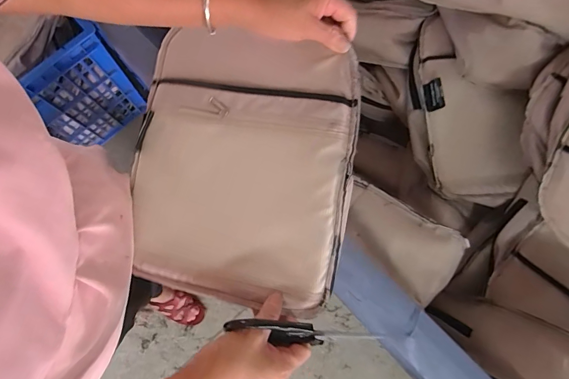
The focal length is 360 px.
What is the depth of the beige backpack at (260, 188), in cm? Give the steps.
Edges: (241, 30), (241, 305)
Physical size parallel to the image plane ~ 34.8 cm
Apparent size = 305 - 30 = 275 px
Distance from the camera = focal length * physical size / apparent size = 360 * 34.8 / 275 = 45.6 cm
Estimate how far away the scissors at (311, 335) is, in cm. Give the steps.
Edges: (224, 326), (379, 340)
Physical size parallel to the image plane ~ 16.7 cm
Apparent size = sqrt((379 - 224)**2 + (340 - 326)**2) = 156 px
Distance from the camera = focal length * physical size / apparent size = 360 * 16.7 / 156 = 38.5 cm
